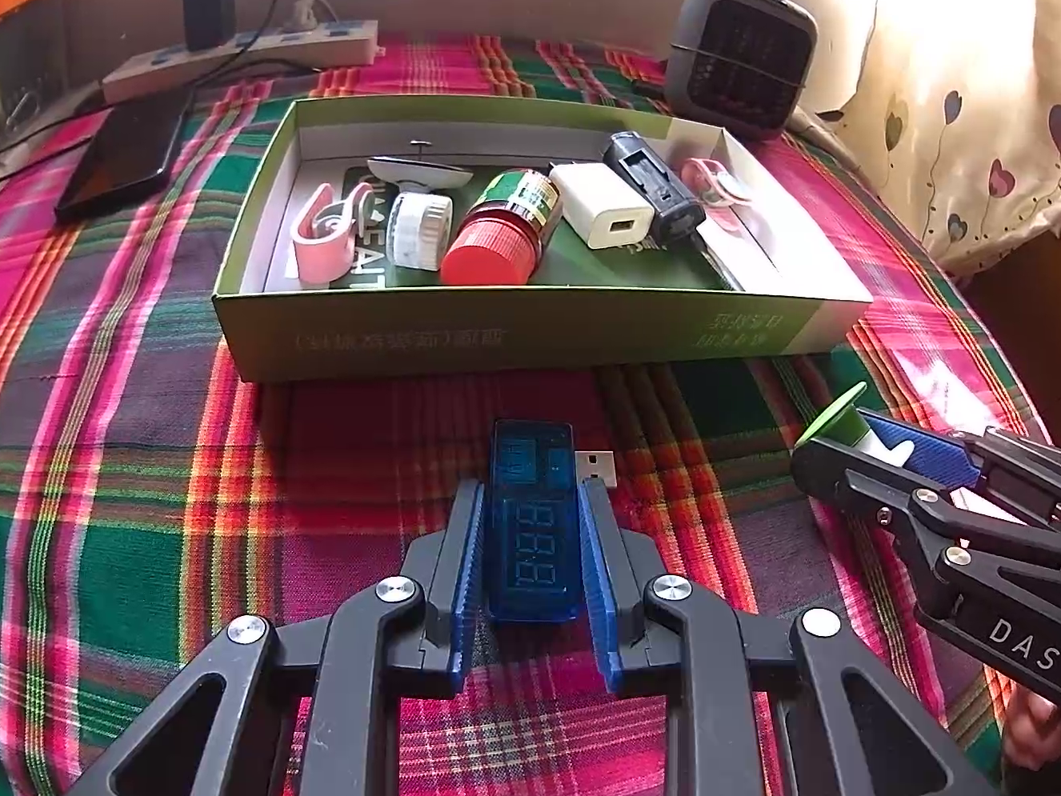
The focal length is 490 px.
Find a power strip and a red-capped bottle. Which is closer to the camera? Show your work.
Power strip: at (175, 69), depth: about 27.4 cm
Red-capped bottle: at (503, 214), depth: about 16.0 cm
Depths: 16.0 < 27.4
Answer: red-capped bottle
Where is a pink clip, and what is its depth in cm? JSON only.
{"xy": [324, 224], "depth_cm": 16.8}
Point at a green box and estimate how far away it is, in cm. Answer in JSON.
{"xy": [528, 335], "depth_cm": 14.6}
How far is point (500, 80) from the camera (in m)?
0.34
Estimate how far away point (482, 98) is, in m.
0.22
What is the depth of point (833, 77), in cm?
46.1
